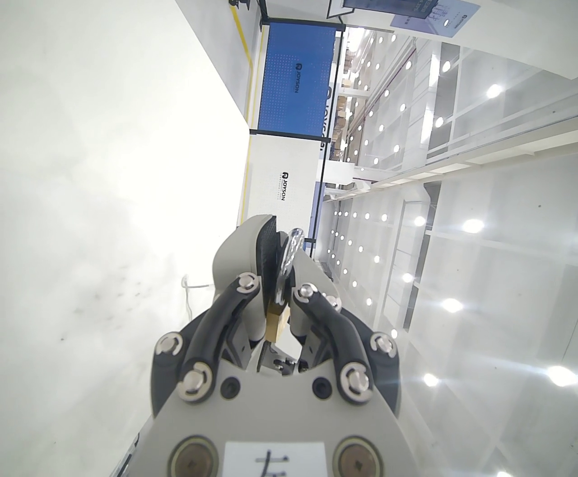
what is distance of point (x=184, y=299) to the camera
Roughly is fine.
Maybe 0.4m.

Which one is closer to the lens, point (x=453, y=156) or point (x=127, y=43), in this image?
The nearer one is point (x=127, y=43).

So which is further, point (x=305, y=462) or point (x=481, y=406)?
I think point (x=481, y=406).

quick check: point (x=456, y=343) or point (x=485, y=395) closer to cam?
I'd say point (x=485, y=395).

